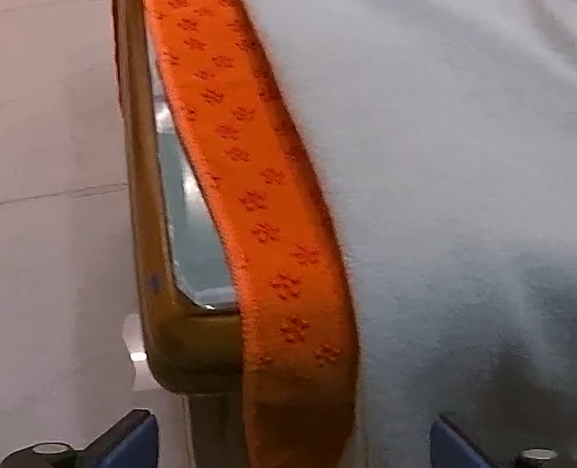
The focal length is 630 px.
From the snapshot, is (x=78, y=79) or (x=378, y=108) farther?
(x=78, y=79)

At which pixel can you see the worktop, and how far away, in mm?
[173, 305], 242 mm

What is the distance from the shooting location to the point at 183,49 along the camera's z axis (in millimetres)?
339

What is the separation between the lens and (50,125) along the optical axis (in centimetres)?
141.6

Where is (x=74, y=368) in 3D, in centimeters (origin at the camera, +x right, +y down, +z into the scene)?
(-37.1, 23.0, 104.5)

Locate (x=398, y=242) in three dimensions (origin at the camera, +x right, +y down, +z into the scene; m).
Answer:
(0.041, 0.003, 0.237)

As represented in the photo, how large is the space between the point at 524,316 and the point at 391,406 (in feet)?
0.210

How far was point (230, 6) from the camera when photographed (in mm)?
376

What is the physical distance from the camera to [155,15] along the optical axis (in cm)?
36.0

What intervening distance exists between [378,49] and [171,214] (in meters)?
0.140

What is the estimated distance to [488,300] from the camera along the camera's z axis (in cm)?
23.4

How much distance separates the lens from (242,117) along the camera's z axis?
1.020 ft

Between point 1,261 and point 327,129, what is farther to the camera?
point 1,261

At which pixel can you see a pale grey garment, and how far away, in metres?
(443, 84), 0.307 metres

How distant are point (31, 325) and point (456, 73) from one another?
3.217 feet

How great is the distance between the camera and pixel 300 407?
253 mm

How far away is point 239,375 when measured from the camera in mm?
249

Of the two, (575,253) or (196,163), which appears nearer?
(575,253)

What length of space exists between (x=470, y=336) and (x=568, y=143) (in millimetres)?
125
